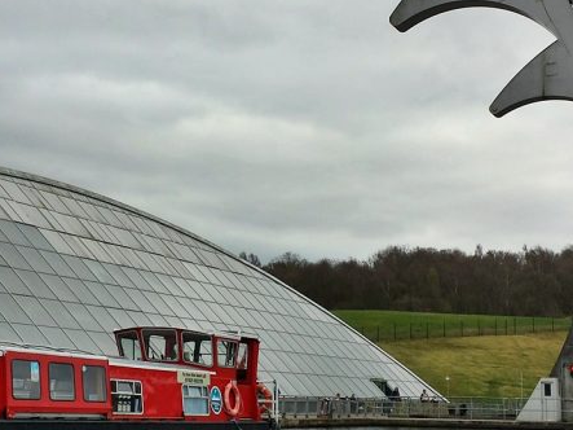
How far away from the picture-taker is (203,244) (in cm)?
6828

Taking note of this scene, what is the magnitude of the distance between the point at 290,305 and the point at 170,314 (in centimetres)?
1677

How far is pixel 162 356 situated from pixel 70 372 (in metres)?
7.32

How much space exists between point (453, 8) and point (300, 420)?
2205cm

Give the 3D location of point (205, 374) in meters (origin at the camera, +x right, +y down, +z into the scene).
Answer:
(-2.80, 5.47, 37.41)

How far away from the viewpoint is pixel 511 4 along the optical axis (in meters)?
54.4

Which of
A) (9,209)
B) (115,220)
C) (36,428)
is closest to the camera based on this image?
(36,428)

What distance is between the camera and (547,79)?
53871mm

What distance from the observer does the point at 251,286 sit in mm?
67293

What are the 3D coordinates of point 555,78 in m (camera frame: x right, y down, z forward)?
(12.98, -6.61, 53.70)

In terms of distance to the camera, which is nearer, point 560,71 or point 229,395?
point 229,395

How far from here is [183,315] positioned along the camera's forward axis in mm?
54479

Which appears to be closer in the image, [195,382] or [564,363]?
[195,382]

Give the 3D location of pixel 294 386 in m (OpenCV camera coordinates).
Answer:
(0.38, 8.99, 57.60)

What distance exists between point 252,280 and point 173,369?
33.5 m

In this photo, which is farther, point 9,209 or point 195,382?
point 9,209

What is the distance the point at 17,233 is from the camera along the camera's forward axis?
163ft

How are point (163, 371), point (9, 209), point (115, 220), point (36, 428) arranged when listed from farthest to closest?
point (115, 220)
point (9, 209)
point (163, 371)
point (36, 428)

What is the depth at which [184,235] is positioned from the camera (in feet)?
221

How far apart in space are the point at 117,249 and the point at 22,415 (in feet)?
94.1

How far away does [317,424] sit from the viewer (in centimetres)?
5474

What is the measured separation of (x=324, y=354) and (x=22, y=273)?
78.7ft

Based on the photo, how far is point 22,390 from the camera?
28.9 metres
